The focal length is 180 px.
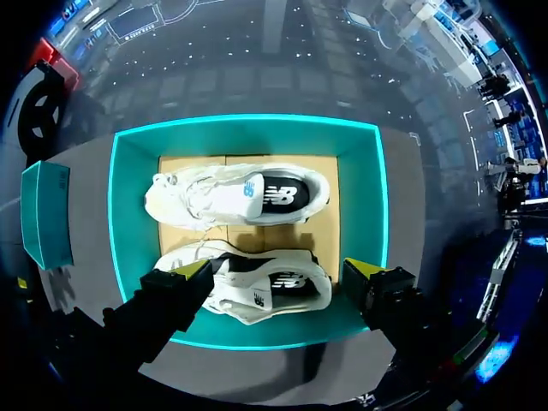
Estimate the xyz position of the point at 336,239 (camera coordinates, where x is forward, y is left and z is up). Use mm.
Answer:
(333, -112, -81)

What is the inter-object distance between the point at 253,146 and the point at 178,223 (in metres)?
0.17

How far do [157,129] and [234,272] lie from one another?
0.21 meters

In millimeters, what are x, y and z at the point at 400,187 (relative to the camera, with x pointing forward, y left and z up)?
(364, -293, 25)

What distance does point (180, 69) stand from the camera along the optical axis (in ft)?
1.05

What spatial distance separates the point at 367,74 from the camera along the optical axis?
0.38 meters

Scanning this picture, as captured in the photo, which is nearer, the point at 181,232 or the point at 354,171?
the point at 354,171

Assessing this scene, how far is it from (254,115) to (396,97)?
45.6 centimetres

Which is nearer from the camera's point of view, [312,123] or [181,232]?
[312,123]

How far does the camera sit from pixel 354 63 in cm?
37.2

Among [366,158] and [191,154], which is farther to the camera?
[191,154]

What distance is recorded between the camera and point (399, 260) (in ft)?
1.16

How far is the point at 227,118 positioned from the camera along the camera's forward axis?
188 millimetres

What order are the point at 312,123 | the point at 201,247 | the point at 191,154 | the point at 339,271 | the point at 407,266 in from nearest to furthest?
the point at 312,123 → the point at 201,247 → the point at 191,154 → the point at 339,271 → the point at 407,266

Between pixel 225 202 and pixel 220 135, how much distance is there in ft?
0.30

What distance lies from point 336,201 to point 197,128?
0.27m

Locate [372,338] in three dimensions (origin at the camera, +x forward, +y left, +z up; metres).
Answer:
(0.336, -0.262, -0.391)

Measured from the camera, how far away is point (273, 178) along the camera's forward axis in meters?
0.28

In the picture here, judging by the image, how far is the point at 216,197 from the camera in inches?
8.59

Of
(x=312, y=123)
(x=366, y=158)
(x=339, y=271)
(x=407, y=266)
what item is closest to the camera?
(x=312, y=123)

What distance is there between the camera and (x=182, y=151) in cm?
27.6

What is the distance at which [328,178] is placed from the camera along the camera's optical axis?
1.105ft

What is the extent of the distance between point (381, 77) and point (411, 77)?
0.19 metres
